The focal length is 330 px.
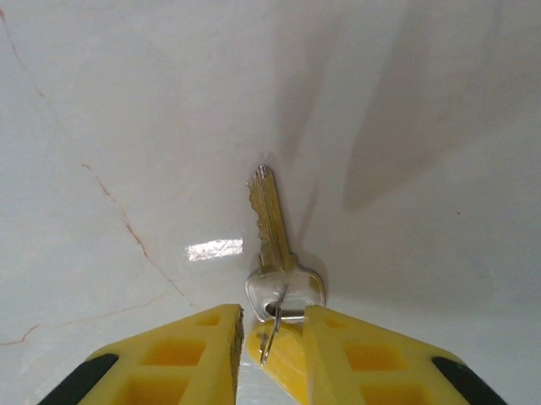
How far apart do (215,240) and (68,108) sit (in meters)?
0.061

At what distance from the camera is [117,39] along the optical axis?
0.089 m

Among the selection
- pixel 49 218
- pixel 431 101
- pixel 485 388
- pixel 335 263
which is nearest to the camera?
pixel 485 388

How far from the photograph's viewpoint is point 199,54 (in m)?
0.085

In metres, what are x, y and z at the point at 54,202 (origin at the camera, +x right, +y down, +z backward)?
(-0.075, 0.000, -0.116)

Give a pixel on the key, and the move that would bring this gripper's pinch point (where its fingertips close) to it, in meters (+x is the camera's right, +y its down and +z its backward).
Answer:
(269,224), offset (-0.001, -0.027, -0.004)

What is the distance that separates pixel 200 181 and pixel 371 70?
0.055 meters

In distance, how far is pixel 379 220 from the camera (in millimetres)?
91

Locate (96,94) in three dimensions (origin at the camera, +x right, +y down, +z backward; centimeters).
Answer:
(-5.0, -3.2, -9.7)

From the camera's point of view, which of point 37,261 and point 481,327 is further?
point 37,261

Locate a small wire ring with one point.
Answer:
(269,329)

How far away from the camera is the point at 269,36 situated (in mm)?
80

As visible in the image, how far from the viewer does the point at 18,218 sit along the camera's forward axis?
0.123 m

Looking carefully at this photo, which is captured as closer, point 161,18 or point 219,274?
point 161,18

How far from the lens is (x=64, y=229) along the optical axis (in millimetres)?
119

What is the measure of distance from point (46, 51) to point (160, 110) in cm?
3.8

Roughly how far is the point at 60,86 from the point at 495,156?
0.121m

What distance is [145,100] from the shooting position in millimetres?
94

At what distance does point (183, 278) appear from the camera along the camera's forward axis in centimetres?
11.5
